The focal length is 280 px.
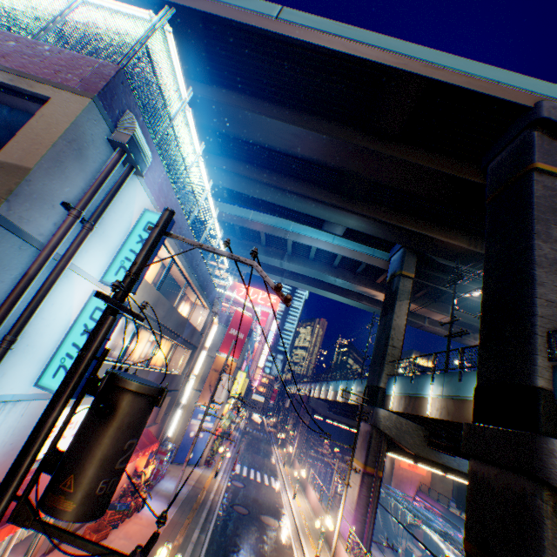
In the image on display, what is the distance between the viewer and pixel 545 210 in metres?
13.0

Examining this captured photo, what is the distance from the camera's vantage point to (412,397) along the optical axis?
18703 millimetres

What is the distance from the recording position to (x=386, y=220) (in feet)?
82.3

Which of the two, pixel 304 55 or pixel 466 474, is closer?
pixel 304 55

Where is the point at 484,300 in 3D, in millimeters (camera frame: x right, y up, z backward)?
(10382, -1119, -14047)

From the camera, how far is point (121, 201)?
24.2ft

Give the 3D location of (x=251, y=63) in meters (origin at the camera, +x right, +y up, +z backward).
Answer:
(-1.80, 14.06, -18.25)

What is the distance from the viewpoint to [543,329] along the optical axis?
10.9 meters

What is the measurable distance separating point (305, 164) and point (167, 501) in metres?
25.9

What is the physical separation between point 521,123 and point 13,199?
73.8 feet

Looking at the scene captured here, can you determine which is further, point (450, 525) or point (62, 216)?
point (450, 525)

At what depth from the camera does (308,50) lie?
16.6 meters

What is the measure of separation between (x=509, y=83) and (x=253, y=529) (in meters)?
30.4

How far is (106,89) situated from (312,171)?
20673mm

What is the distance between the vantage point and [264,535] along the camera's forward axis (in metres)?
17.0

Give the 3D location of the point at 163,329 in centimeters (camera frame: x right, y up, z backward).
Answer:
(-535, -236, -1293)

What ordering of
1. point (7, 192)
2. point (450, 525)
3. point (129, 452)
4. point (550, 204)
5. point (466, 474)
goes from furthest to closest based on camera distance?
point (450, 525), point (466, 474), point (550, 204), point (7, 192), point (129, 452)

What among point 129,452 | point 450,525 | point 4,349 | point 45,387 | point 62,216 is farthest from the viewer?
point 450,525

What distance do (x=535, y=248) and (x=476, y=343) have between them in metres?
34.2

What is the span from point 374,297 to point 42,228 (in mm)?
36324

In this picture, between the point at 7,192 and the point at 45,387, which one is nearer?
the point at 7,192

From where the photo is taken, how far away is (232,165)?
85.6 feet

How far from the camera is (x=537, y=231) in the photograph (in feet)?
41.3
